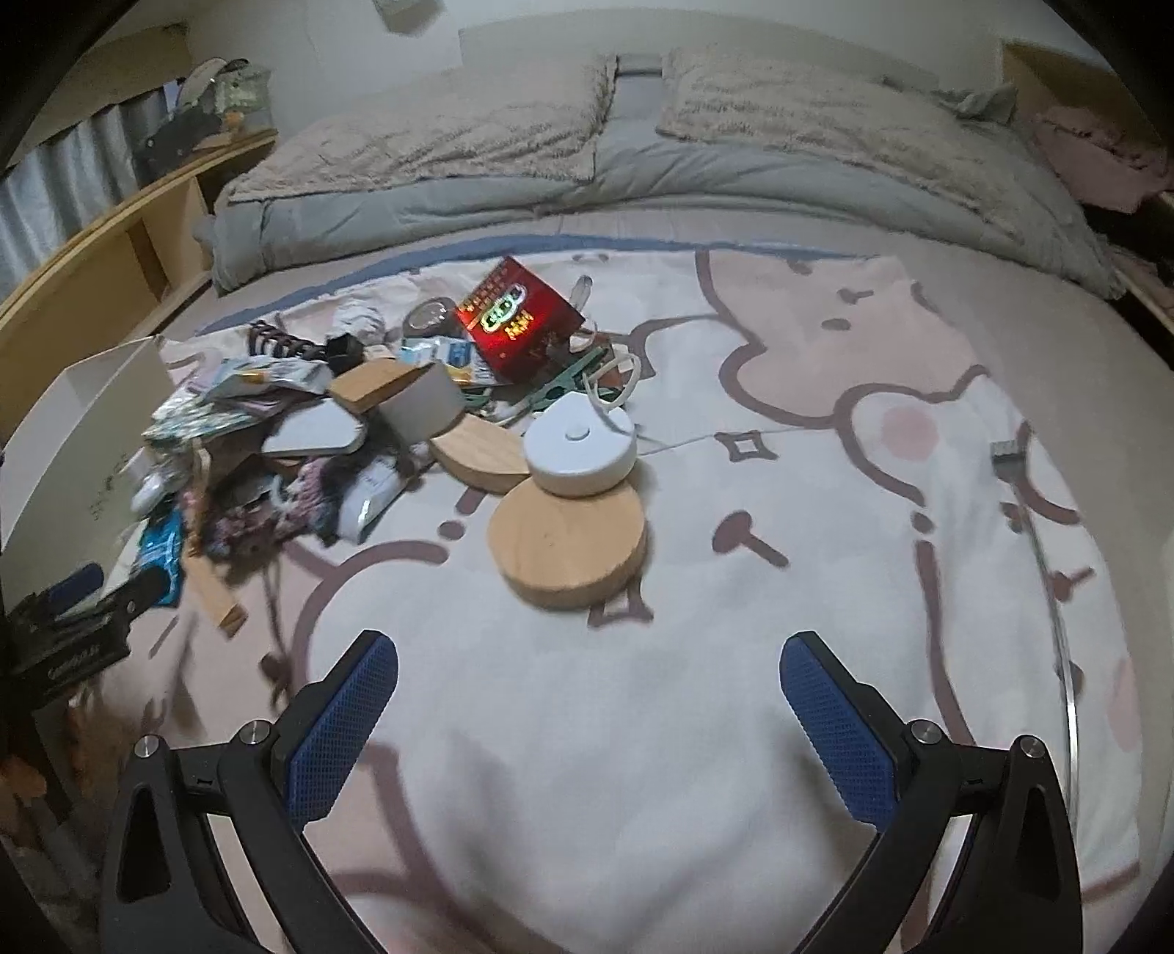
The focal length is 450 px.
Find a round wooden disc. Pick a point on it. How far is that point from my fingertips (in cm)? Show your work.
Where the fingertips would meet: pixel (595, 629), depth: about 12.9 cm
Round wooden disc: pixel (564, 555), depth: about 17.7 cm
Ahead = object depth - fingertip depth = 17.7 - 12.9 = 4.8 cm
Right of the fingertips: about -1.2 cm
Down from the fingertips: about -1.7 cm
Distance = sqrt(ahead^2 + right^2 + down^2) = sqrt(4.8^2 + (-1.2)^2 + (-1.7)^2) = 5.2 cm
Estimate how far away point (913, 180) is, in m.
0.445
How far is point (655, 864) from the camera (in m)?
0.111
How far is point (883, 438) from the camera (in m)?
0.216
